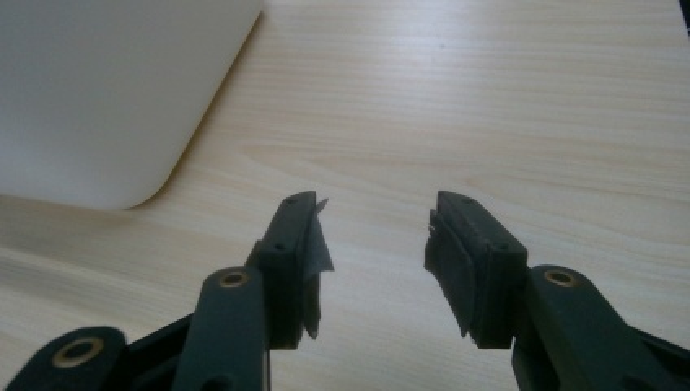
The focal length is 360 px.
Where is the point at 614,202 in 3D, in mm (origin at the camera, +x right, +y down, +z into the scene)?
(140, 4, 182)

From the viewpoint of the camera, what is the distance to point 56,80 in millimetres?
164

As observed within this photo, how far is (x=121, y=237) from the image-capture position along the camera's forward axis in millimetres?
220

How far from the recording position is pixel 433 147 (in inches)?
8.58

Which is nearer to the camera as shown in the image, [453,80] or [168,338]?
[168,338]

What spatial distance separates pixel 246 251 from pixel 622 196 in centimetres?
20.4

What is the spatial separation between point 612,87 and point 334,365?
235 mm

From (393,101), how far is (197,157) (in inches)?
5.51

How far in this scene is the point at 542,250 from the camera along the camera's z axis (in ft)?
0.577

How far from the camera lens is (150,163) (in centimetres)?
21.7

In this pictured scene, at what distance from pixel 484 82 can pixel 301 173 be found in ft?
0.453

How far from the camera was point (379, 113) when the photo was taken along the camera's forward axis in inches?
9.43

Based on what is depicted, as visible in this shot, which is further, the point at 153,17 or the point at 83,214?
the point at 83,214

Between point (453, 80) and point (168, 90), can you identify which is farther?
point (453, 80)

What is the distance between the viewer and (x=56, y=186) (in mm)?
194

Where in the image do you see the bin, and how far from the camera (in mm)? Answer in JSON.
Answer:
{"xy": [104, 98], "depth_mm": 185}

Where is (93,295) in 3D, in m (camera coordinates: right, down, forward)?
(-0.145, 0.058, 0.202)

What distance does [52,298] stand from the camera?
20.5 cm
